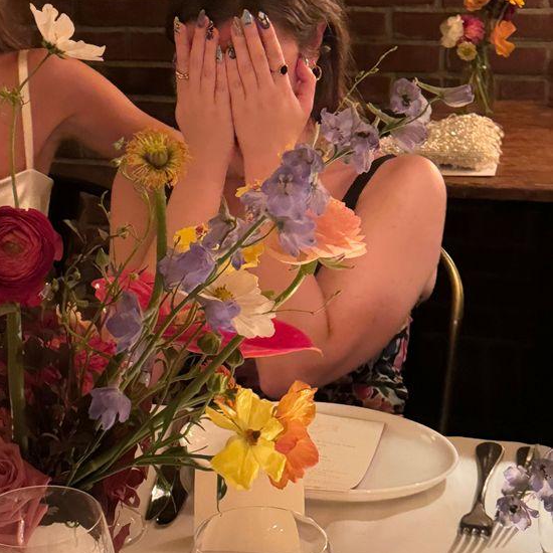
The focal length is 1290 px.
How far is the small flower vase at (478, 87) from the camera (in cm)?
282.0
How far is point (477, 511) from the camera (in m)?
1.265
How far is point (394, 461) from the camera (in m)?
1.318
